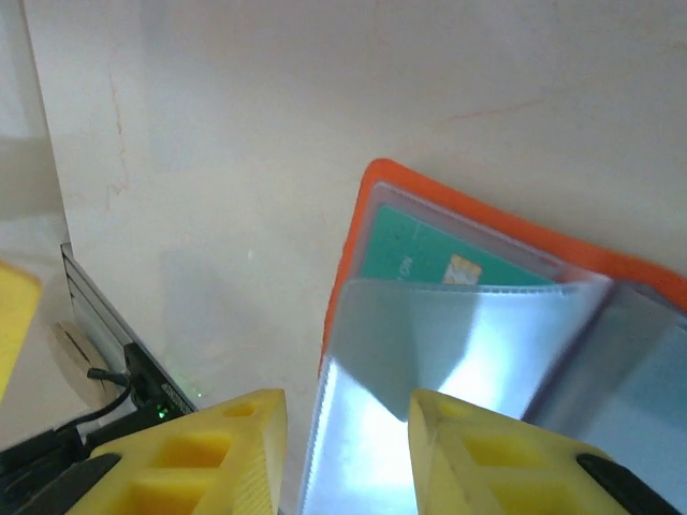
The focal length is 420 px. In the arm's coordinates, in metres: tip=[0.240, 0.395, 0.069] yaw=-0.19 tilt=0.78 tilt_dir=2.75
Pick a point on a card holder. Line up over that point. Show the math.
Card holder: pixel (537, 238)
Where the gripper would land: (399, 373)
Gap right in the image ~ 0.017 m
Gap up in the image ~ 0.033 m
Image right, in the arm's axes = (cos(yaw), sin(yaw)) = (cos(-0.19), sin(-0.19)) = (0.982, -0.189)
Image up, in the arm's axes = (-sin(yaw), cos(yaw)) = (0.189, 0.982)
Move = gap right * image right + gap up * image up = 0.017 * (0.982, -0.189) + 0.033 * (0.189, 0.982) = (0.023, 0.029) m
Goal = tip + move = (0.240, 0.395) + (0.023, 0.029) = (0.263, 0.424) m
Distance to move = sqrt(0.023**2 + 0.029**2) = 0.037 m
Already lined up (within 0.02 m)? 0.037 >= 0.02, so no
